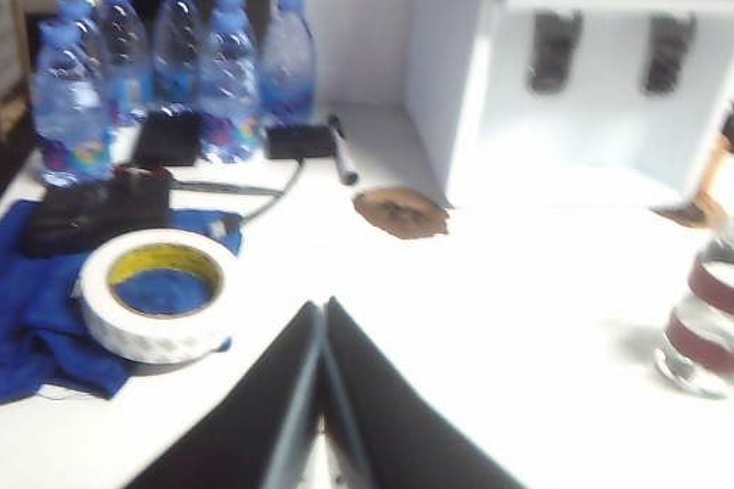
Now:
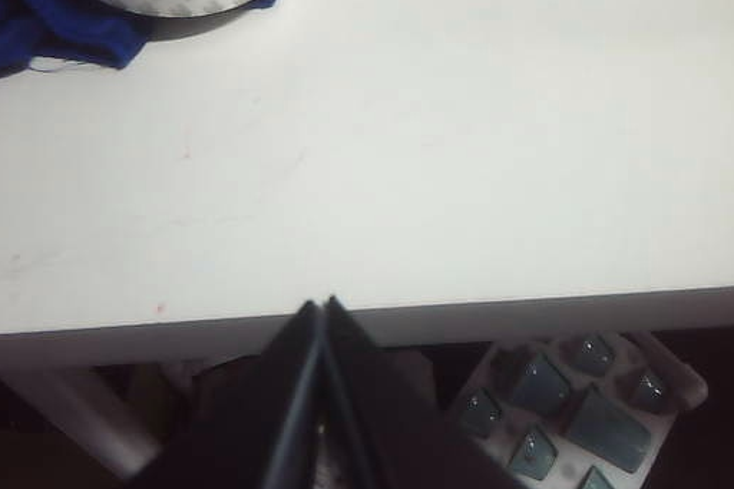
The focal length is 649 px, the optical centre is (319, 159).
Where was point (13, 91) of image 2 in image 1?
[25, 414]
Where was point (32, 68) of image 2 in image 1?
[40, 394]
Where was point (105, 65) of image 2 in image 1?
[97, 396]
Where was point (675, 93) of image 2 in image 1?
[505, 447]
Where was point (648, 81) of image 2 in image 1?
[487, 435]
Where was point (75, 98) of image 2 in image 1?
[73, 424]
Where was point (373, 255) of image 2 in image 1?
out of view
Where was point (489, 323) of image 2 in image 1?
out of view
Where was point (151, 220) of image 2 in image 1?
out of view
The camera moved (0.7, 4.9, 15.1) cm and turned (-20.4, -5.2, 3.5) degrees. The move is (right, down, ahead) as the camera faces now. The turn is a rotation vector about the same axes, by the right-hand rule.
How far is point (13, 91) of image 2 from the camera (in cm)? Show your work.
Same point in image 1: (25, 414)
Lens distortion: small
With the camera's turn undone = (25, 414) rotated by (20.4, 5.2, -3.5) degrees = (119, 180)
Shift in x = 119 - 13 = 106 px
Pixels from centre = 119 - 319 = -200 px
Depth = (focal length * move right - pixels from centre * move ahead) / shift = (649 * 0.7 - (-200) * 15.1) / 106 = (454.3 - (-3020)) / 106 = 3474.3 / 106 = 32.8 cm
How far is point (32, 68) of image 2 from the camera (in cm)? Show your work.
Same point in image 1: (40, 394)
Lens distortion: small
With the camera's turn undone = (40, 394) rotated by (20.4, 5.2, -3.5) degrees = (129, 163)
Shift in x = 129 - 32 = 97 px
Pixels from centre = 129 - 319 = -190 px
Depth = (focal length * move right - pixels from centre * move ahead) / shift = (649 * 0.7 - (-190) * 15.1) / 97 = (454.3 - (-2869)) / 97 = 3323.3 / 97 = 34.3 cm
